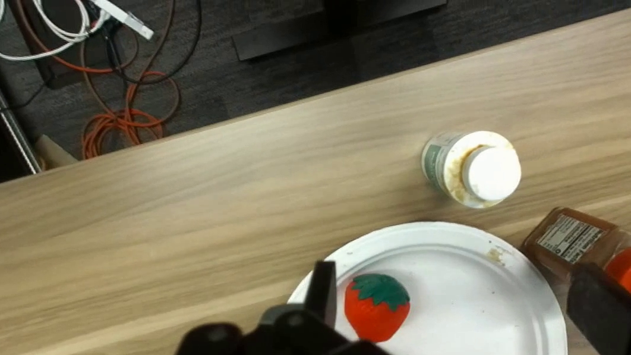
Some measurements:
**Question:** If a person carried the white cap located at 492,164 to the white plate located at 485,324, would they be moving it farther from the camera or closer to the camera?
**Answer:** Farther

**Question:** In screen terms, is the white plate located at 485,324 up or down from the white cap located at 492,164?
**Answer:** Down

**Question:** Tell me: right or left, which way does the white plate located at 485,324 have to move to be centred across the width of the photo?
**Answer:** Left

